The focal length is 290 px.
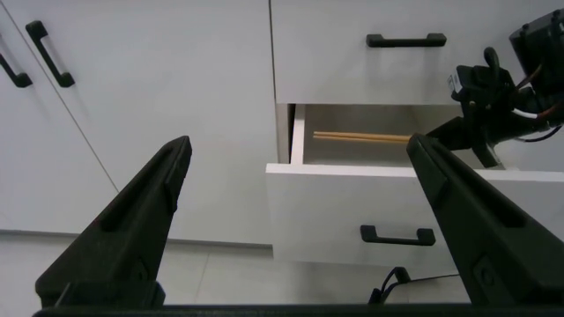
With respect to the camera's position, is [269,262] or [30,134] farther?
[269,262]

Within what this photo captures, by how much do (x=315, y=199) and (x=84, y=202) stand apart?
625 mm

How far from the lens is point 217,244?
2.803ft

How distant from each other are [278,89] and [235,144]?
14.4 centimetres

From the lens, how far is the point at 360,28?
404 millimetres

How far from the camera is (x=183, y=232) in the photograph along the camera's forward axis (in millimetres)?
765

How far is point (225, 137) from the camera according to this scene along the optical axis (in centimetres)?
54.7

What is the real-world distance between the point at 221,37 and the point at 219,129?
167mm

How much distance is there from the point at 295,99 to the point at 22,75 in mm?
461

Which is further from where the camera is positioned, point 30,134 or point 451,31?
point 30,134

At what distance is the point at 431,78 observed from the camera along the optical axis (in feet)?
1.46

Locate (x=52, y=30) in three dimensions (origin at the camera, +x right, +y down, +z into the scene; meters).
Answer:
(-0.347, -0.202, 0.440)

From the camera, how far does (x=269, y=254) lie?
834 millimetres

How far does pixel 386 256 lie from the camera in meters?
0.47

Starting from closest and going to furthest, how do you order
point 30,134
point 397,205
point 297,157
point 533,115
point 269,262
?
point 533,115 → point 397,205 → point 297,157 → point 30,134 → point 269,262

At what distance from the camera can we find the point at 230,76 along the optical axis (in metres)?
0.47

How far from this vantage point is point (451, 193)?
101 millimetres

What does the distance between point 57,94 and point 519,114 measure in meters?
0.69

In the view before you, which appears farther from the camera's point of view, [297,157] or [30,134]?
[30,134]

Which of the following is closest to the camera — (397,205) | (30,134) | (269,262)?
(397,205)

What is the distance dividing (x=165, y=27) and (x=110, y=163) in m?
0.34

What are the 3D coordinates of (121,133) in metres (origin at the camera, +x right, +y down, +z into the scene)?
(-0.309, -0.058, 0.561)

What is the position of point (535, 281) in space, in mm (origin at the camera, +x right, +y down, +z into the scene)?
(57, 27, 65)
